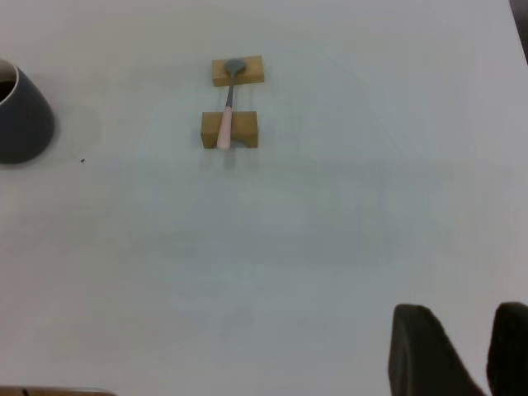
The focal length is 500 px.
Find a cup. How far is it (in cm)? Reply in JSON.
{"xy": [21, 115], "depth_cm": 49.7}
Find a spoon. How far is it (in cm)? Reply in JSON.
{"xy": [225, 124], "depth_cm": 54.1}
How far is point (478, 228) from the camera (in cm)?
49.9
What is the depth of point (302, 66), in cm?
60.0
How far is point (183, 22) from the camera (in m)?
0.635
